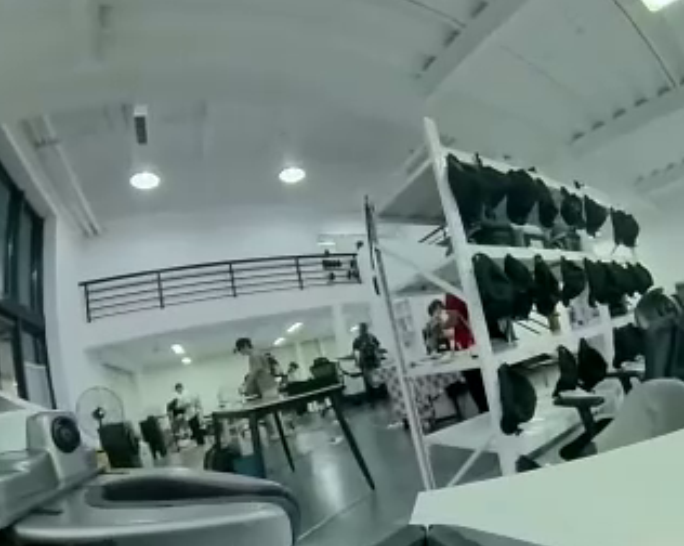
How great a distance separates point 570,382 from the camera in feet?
3.793

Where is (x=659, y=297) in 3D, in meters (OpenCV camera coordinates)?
(1.346, 0.015, 1.022)

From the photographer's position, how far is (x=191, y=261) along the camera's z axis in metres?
6.918

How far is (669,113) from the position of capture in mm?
2063

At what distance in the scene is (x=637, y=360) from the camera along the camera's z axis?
1.459 meters

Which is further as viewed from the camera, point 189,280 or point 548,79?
point 189,280

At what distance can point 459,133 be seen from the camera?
292.7 cm

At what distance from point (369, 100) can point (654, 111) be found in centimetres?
257.8

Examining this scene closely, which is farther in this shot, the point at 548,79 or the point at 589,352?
the point at 548,79

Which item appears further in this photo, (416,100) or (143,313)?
(143,313)

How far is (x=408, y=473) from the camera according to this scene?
2022 mm

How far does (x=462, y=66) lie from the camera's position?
1.962m

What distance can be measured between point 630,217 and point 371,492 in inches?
111.29

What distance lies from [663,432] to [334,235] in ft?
23.731

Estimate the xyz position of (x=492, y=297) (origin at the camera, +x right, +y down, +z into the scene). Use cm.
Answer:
(52.4, 7.0, 108.2)

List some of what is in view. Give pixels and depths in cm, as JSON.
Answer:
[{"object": "table", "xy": [641, 501], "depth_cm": 31.9}]

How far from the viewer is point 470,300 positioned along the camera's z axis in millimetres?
1134

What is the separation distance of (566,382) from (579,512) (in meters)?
0.978
